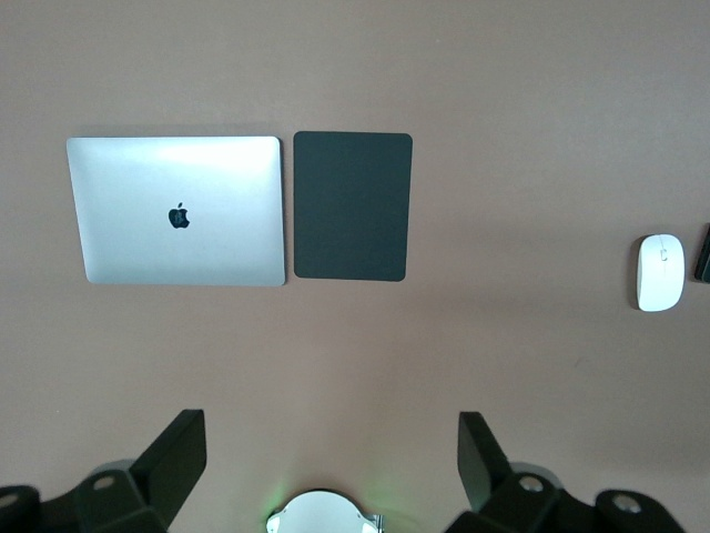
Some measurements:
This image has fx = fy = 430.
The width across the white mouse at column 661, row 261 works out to 6.1 centimeters.
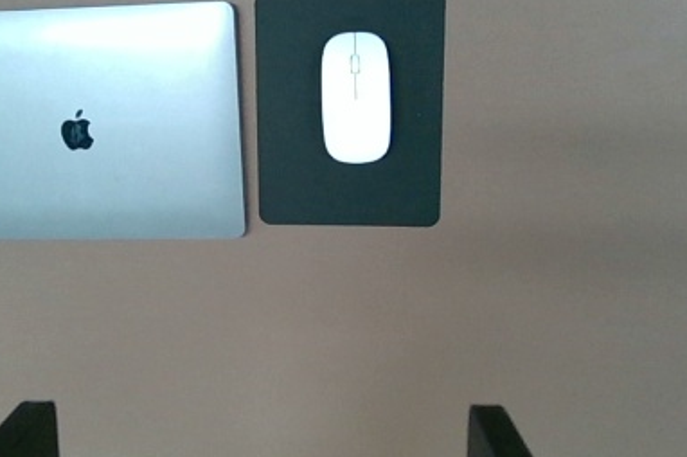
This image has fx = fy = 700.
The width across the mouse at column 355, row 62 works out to 5.7 centimeters.
